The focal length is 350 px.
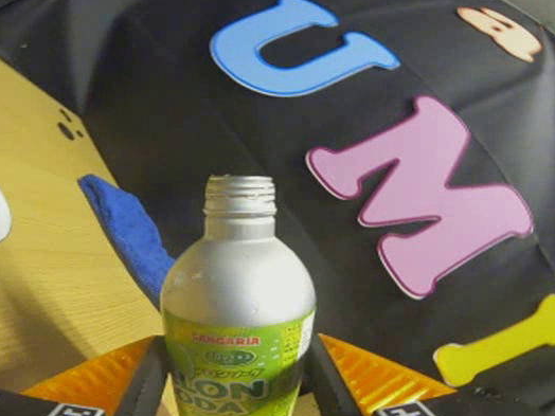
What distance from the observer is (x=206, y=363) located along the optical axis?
0.11 metres

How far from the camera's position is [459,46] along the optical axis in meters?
0.66

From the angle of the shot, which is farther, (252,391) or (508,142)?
(508,142)

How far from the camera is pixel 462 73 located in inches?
25.47

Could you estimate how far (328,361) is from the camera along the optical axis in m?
0.12

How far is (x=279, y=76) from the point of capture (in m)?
0.65

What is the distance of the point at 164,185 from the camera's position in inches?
25.69

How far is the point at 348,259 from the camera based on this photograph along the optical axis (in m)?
0.60

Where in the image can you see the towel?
(128, 230)

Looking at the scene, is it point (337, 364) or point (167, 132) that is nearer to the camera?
point (337, 364)

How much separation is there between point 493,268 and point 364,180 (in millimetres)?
310

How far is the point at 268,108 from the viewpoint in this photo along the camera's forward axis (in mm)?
654

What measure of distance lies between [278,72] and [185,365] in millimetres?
659

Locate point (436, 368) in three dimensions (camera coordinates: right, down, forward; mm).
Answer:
(315, 326, 540)

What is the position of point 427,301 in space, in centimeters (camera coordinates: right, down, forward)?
(27.6, 17.9, 56.7)

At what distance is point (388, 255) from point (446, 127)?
313 mm

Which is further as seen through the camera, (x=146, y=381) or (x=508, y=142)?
(x=508, y=142)

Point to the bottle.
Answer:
(238, 325)

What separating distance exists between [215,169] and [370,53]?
433mm
